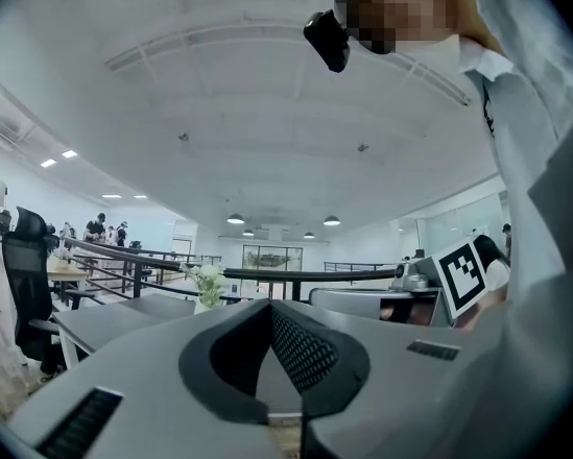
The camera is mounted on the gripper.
- Note to self: check how much farther the spot at pixel (214, 196) is from the camera than the high white ceiling at (252, 88). Answer in a sentence.
- Along the optical axis, the spot at pixel (214, 196) lies beyond the high white ceiling at (252, 88) by 12.7 ft.
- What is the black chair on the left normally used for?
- It is normally used for sitting on, such as when working at a desk.
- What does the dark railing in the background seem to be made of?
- The dark railing seems to be made of metal.
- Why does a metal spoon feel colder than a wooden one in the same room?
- Metal conducts heat away from your hand faster than wood does.
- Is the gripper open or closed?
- It looks open.
